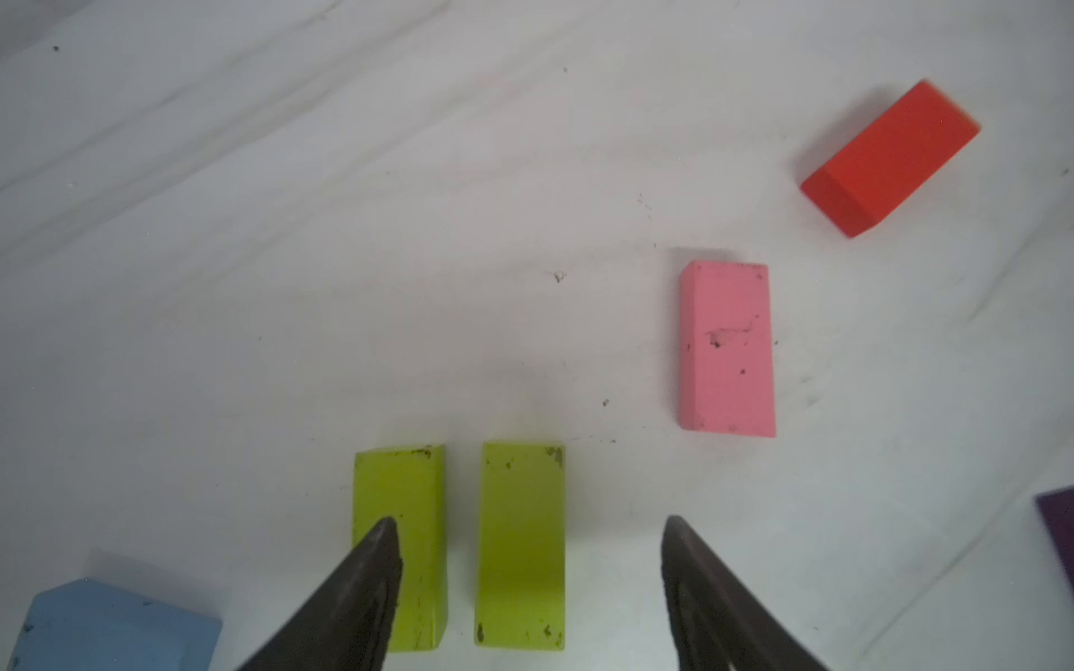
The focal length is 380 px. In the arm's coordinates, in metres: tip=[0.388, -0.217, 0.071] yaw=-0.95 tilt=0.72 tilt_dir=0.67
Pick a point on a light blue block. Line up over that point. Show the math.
Light blue block: pixel (111, 628)
Going straight down, the gripper lands at: (532, 511)
Gap right in the image: about -0.145 m
Gap up in the image: about -0.035 m
Image right, in the arm's axes = (cos(yaw), sin(yaw)) = (cos(-0.95), sin(-0.95)) = (0.582, -0.813)
Image up, in the arm's axes = (-sin(yaw), cos(yaw)) = (0.813, 0.582)
Move = gap right * image right + gap up * image up = -0.145 * (0.582, -0.813) + (-0.035) * (0.813, 0.582) = (-0.113, 0.098) m
Target = tip + move = (0.388, -0.217) + (-0.113, 0.098) = (0.275, -0.119) m
Length of the move = sqrt((-0.113)^2 + 0.098^2) = 0.150 m
Lined up before the move (within 0.02 m)? 0.150 >= 0.02, so no
